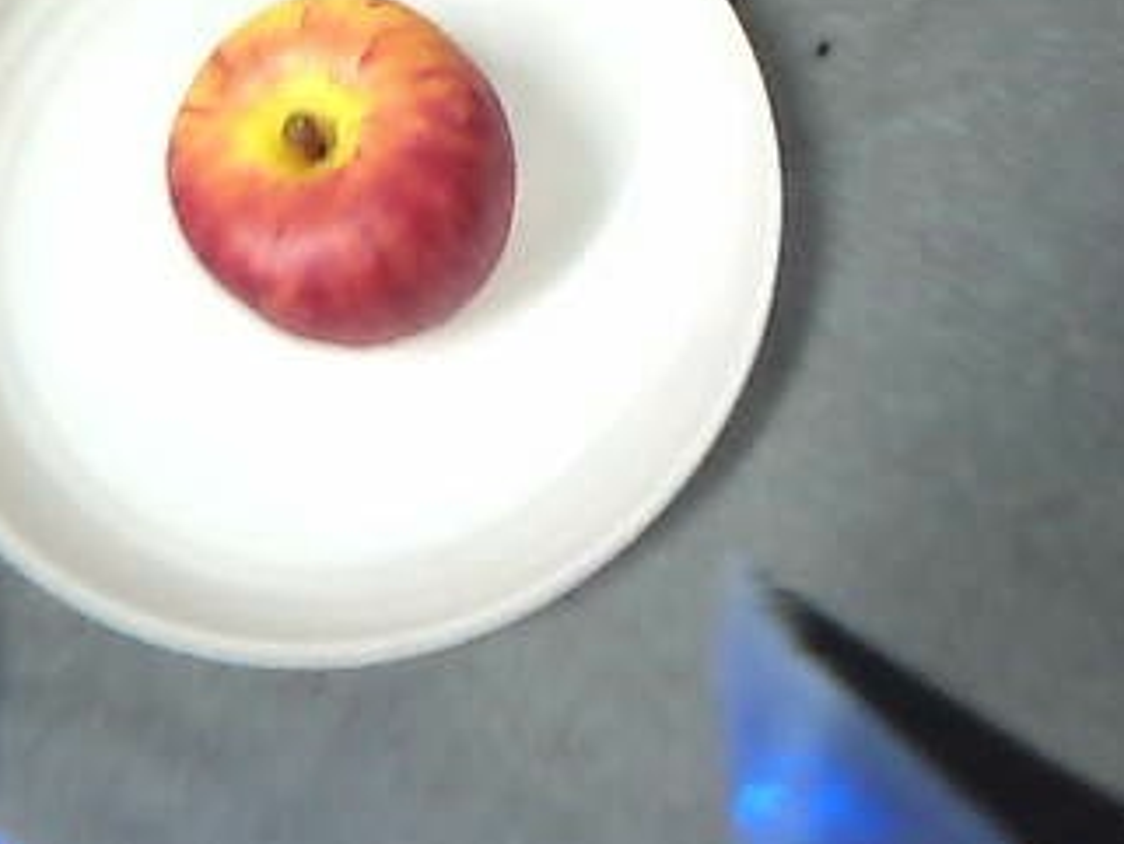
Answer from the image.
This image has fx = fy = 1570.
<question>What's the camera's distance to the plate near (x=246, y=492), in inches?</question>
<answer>13.7 inches</answer>
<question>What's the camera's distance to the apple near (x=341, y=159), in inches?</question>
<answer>12.0 inches</answer>
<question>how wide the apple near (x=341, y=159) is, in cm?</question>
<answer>7.2 centimetres</answer>
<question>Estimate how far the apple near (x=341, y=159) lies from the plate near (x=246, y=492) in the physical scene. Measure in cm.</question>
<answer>8.6 centimetres</answer>
